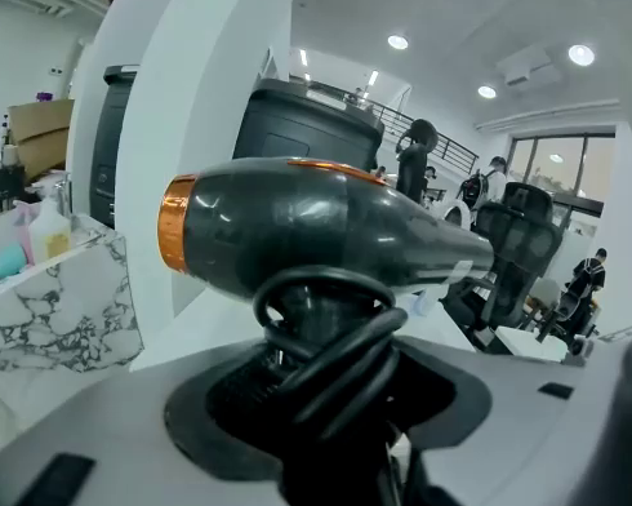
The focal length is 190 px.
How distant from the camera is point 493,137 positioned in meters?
4.20

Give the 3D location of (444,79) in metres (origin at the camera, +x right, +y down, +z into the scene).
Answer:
(3.525, -4.787, 3.542)

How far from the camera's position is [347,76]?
14.464 ft

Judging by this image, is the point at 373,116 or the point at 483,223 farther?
the point at 483,223

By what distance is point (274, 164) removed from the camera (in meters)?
0.09

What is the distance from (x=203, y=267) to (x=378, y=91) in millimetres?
6830

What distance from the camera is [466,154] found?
4.80 m

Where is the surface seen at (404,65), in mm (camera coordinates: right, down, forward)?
(2362, -5110, 3630)

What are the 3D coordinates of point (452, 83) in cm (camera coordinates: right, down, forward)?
(376.3, -470.1, 353.3)

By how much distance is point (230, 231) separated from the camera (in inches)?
3.43

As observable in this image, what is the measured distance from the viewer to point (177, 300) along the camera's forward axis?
1.656ft

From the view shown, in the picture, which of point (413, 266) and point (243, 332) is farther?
point (243, 332)

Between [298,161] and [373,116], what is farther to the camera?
[373,116]

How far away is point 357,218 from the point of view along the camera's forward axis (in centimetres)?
8.8

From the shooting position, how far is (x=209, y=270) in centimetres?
9.7

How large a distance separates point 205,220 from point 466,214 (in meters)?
0.41

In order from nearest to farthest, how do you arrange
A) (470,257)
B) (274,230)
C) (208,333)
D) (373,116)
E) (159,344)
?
(274,230), (470,257), (159,344), (208,333), (373,116)

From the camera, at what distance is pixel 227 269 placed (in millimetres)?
94

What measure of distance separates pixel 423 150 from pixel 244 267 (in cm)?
76.6

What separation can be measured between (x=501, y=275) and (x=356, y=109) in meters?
1.14

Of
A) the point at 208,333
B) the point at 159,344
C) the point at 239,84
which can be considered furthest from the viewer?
the point at 239,84

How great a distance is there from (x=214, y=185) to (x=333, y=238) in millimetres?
65

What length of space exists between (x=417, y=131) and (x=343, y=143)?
1.286 feet
